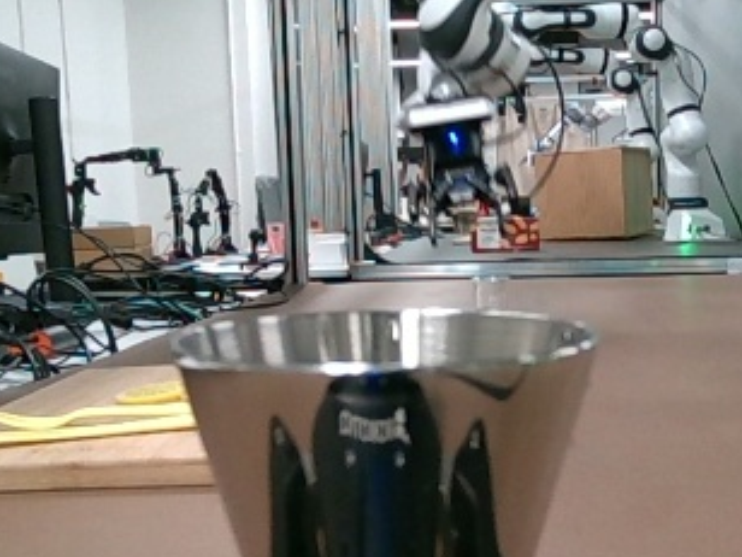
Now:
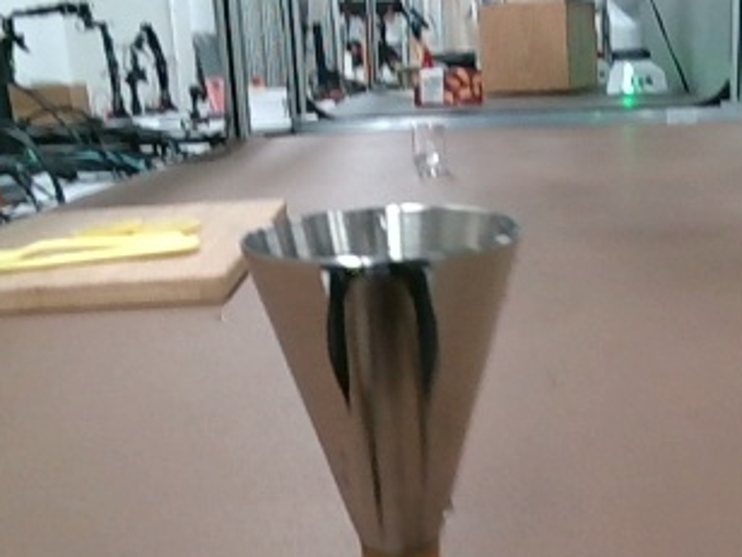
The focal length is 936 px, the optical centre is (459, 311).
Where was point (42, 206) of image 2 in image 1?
[93, 357]
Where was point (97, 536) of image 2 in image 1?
out of view
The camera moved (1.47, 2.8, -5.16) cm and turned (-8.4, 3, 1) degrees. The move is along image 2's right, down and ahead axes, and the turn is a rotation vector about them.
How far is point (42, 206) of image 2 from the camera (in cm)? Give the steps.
Match in image 1: (93, 357)
Lens distortion: small
Corrected for the turn = (93, 357) rotated by (8.4, -3, -1) degrees = (34, 226)
Parallax in y = 226 − 206 = 20 px
Pixels from centre = 226 − 311 = -85 px
Depth = (focal length × move down − pixels from centre × move ahead) ÷ parallax = (936 × 2.8 − (-85) × (-5.16)) ÷ 20 = (2620.8 − 438.6) ÷ 20 = 2182.2 ÷ 20 = 109.1 cm
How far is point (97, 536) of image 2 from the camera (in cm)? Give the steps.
Match in image 1: out of view, so can't triangulate
Estimated depth ≈ 29.9 cm
